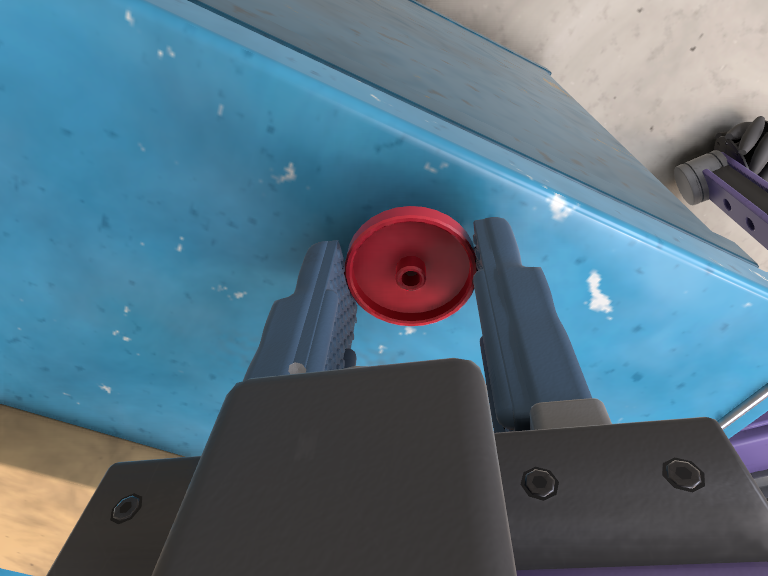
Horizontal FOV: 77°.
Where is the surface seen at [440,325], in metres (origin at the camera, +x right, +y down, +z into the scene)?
(0.023, 0.015, 0.197)

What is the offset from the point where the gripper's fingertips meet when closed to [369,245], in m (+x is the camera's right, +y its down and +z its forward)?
(-0.013, -0.006, -0.006)

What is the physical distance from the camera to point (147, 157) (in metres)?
0.16

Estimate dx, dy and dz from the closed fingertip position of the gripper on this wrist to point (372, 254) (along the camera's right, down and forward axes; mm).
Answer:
(-13, -4, -4)

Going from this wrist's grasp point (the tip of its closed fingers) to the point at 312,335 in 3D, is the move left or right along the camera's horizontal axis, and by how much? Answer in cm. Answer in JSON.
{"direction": "left", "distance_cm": 2.6}

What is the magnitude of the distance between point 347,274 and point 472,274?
39 mm

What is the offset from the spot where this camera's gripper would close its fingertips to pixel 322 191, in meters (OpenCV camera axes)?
(-0.030, -0.026, 0.008)

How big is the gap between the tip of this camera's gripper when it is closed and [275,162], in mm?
57

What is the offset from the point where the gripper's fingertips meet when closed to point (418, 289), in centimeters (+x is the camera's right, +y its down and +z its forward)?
(0.3, 0.8, 0.3)

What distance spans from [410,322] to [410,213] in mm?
40

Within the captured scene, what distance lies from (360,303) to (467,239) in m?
0.04

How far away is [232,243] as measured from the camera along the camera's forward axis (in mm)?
179

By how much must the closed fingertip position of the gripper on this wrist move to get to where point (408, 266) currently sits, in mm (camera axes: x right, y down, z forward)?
(-1, 0, -10)

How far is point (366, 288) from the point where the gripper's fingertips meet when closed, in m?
0.02

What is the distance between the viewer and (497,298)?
0.11m

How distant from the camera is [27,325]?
0.21 m

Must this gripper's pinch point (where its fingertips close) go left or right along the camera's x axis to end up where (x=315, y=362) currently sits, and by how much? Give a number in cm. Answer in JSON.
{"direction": "left", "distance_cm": 2.4}

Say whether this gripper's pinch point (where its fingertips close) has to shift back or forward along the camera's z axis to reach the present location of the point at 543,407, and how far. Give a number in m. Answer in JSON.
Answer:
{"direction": "back", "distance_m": 0.074}

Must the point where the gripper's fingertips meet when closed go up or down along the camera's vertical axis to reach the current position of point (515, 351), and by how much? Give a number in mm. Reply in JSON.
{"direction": "down", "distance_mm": 20}

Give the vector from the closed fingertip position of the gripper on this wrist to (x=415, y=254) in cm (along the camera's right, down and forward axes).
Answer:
(0.1, -0.4, -0.5)
